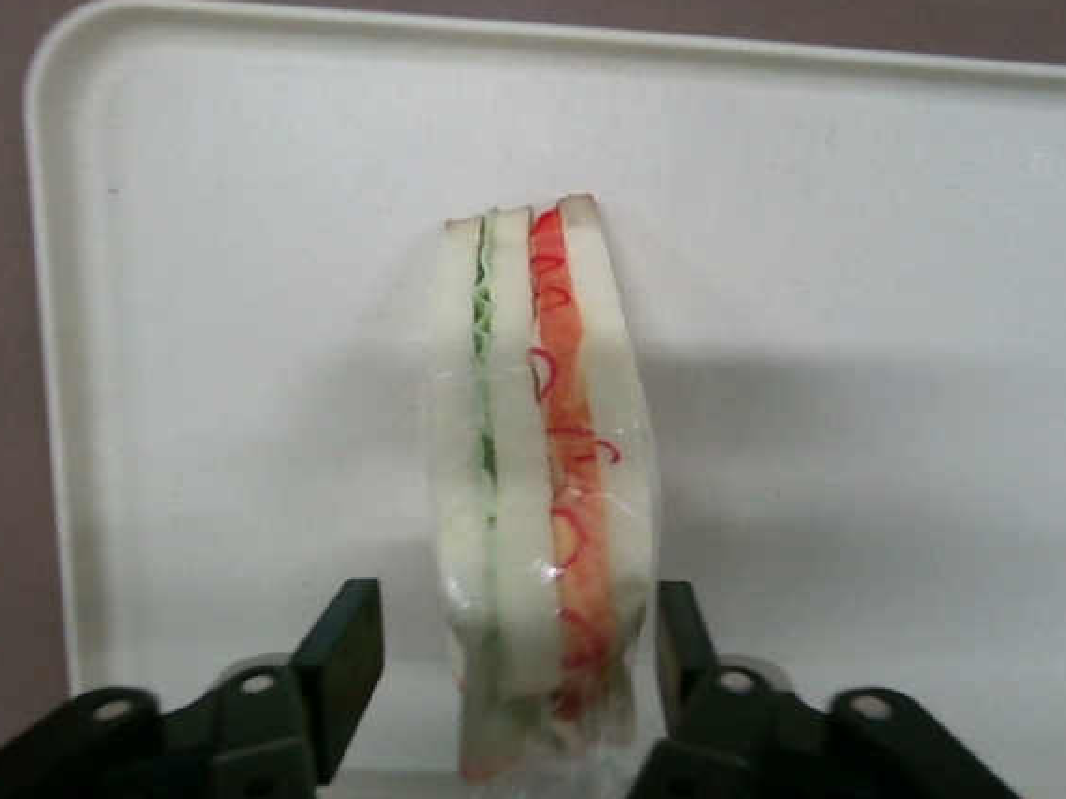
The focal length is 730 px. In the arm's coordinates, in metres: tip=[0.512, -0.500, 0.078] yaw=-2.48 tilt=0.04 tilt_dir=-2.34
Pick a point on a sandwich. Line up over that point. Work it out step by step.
Sandwich: pixel (536, 462)
Going straight down, the gripper lands at: (522, 609)
Error right in the image ≈ 0.004 m
Error up in the image ≈ 0.036 m
Image right, in the arm's axes = (cos(yaw), sin(yaw)) = (cos(-2.48), sin(-2.48)) = (-0.789, -0.614)
Image up, in the arm's axes = (-sin(yaw), cos(yaw)) = (0.614, -0.789)
Move = error right * image right + error up * image up = 0.004 * (-0.789, -0.614) + 0.036 * (0.614, -0.789) = (0.019, -0.031) m
New position = tip + move = (0.512, -0.500) + (0.019, -0.031) = (0.531, -0.531) m
Distance to move = sqrt(0.019^2 + (-0.031)^2) = 0.036 m
Lined up already (within 0.02 m)? 0.036 >= 0.02, so no
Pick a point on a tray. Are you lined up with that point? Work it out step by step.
Tray: pixel (908, 294)
Going straight down, the gripper lands at: (522, 609)
Error right in the image ≈ 0.122 m
Error up in the image ≈ 0.066 m
Image right, in the arm's axes = (cos(yaw), sin(yaw)) = (cos(-2.48), sin(-2.48)) = (-0.789, -0.614)
Image up, in the arm's axes = (-sin(yaw), cos(yaw)) = (0.614, -0.789)
Move = error right * image right + error up * image up = 0.122 * (-0.789, -0.614) + 0.066 * (0.614, -0.789) = (-0.056, -0.127) m
New position = tip + move = (0.512, -0.500) + (-0.056, -0.127) = (0.456, -0.627) m
Distance to move = sqrt((-0.056)^2 + (-0.127)^2) = 0.139 m
Lined up (within 0.02 m)? 0.139 >= 0.02, so no
